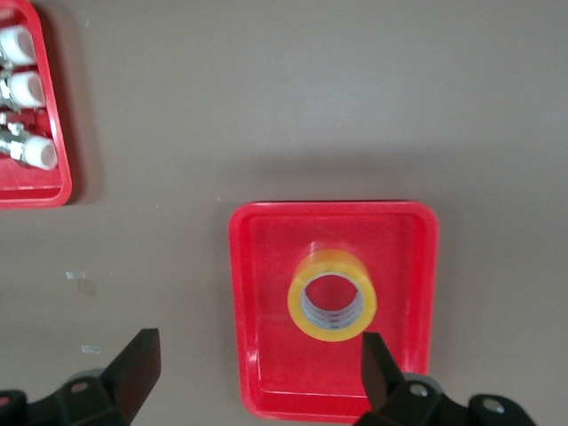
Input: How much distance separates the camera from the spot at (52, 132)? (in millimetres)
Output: 443
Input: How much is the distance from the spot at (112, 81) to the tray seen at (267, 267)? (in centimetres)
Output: 32.6
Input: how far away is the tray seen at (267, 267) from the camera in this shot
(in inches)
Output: 19.2
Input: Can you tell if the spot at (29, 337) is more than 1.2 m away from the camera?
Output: No.
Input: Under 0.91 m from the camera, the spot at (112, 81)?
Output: Yes.
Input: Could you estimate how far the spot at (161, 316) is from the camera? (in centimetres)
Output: 52.9
